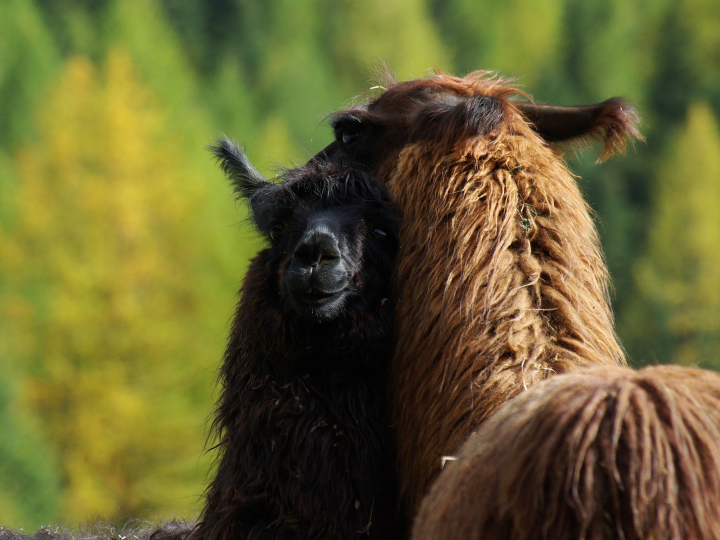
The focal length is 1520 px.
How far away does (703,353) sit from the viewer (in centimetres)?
7083

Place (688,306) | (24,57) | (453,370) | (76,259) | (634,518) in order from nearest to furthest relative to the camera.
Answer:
(634,518)
(453,370)
(76,259)
(24,57)
(688,306)

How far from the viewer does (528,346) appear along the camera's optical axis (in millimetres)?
4340

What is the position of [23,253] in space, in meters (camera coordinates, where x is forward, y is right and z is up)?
(48.00, -10.64, 0.51)

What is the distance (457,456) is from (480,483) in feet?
1.72

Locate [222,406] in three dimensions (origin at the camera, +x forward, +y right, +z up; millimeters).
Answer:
(5590, -506, -502)

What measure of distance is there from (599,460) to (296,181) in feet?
9.55

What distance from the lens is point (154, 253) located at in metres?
47.8

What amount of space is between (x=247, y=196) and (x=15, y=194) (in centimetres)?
4695

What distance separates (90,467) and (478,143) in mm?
41418

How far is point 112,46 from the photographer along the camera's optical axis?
60.8 m

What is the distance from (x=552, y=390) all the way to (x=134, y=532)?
4835 mm

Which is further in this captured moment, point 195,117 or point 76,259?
point 195,117

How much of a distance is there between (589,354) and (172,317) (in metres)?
45.1

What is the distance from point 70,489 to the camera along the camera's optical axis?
44.3m

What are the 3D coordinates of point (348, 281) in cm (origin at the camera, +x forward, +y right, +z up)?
(504, -4, -4)

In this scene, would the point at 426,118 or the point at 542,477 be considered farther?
the point at 426,118

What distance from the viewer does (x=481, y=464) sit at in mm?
3203

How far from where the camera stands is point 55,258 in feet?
153

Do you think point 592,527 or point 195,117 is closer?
point 592,527

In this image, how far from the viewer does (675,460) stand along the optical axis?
9.26 feet

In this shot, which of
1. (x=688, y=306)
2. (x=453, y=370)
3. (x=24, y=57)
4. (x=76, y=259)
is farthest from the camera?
(x=688, y=306)

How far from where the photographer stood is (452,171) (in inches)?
209
